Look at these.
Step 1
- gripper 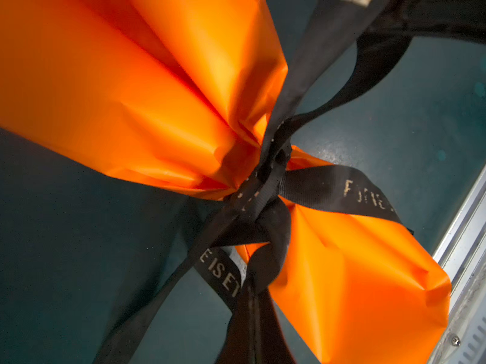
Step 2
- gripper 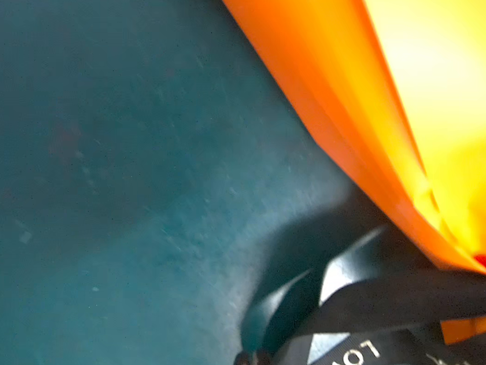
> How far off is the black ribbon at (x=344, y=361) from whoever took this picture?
Estimated at 156 millimetres.
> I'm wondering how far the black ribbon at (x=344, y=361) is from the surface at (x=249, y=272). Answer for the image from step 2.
About 65 millimetres apart.
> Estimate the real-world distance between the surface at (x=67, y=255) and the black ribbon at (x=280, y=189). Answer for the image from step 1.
Around 162 millimetres, point to point.
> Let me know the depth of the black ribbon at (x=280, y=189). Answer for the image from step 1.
It's about 116 millimetres away.
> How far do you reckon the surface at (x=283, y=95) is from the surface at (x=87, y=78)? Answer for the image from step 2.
About 90 millimetres.
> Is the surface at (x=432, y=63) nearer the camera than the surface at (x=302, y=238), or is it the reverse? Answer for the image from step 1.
I'd say the surface at (x=302, y=238).
